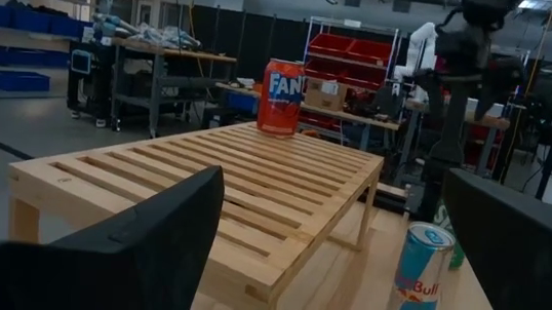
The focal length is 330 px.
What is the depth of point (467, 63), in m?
0.558
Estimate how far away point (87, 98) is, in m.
3.605
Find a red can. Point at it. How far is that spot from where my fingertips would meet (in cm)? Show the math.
Where the fingertips would meet: pixel (342, 186), depth: about 11.0 cm
Red can: pixel (281, 99), depth: about 52.3 cm
Forward = object depth - fingertip depth = 52.3 - 11.0 = 41.3 cm
Right of the fingertips: about -5.8 cm
Down from the fingertips: about -6.5 cm
Total distance = sqrt(forward^2 + right^2 + down^2) = sqrt(41.3^2 + (-5.8)^2 + (-6.5)^2) = 42.2 cm
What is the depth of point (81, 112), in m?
3.877
